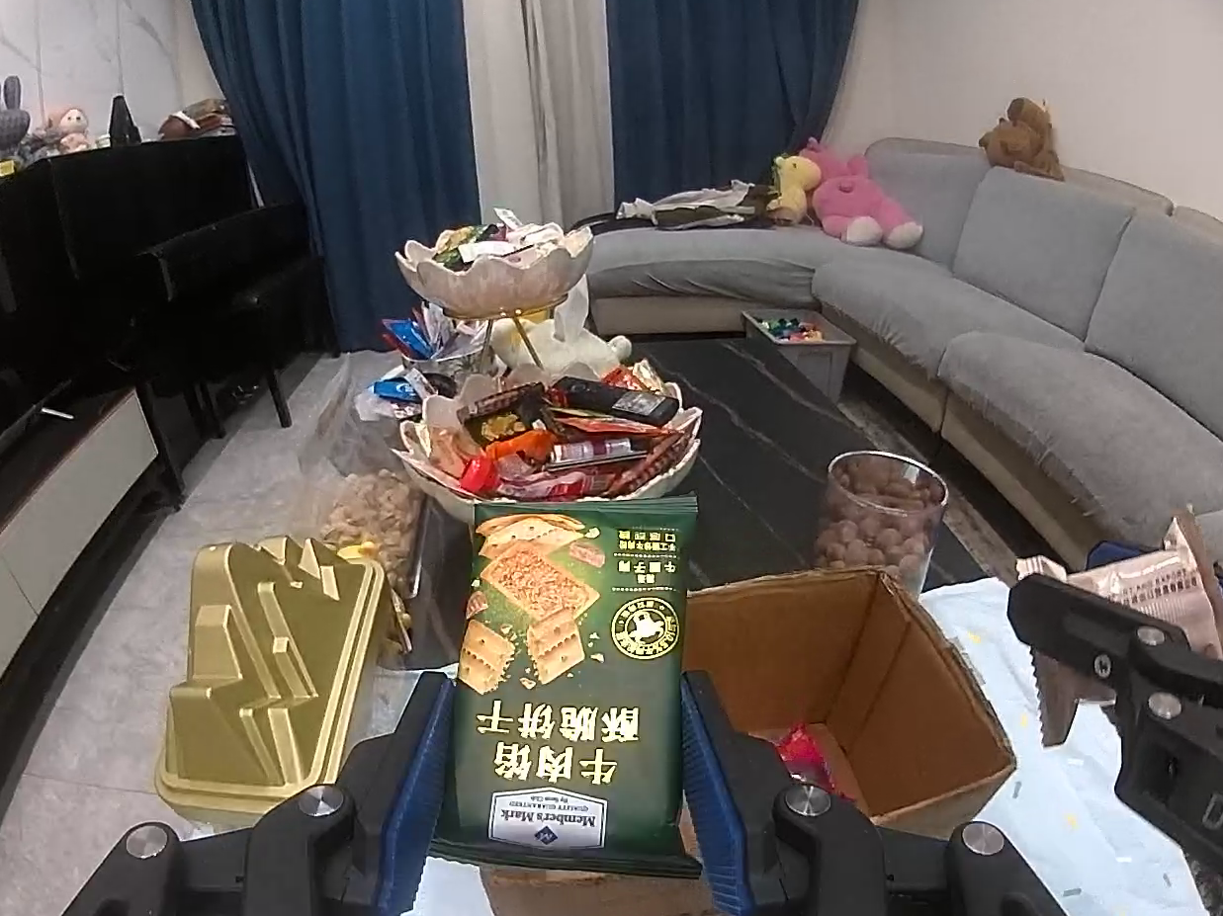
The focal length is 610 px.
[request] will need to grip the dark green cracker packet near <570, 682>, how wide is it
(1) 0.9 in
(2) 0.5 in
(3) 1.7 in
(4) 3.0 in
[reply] 3
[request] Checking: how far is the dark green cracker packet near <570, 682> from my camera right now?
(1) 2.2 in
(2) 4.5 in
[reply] 2
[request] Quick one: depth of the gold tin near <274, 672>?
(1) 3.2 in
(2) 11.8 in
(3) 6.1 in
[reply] 2
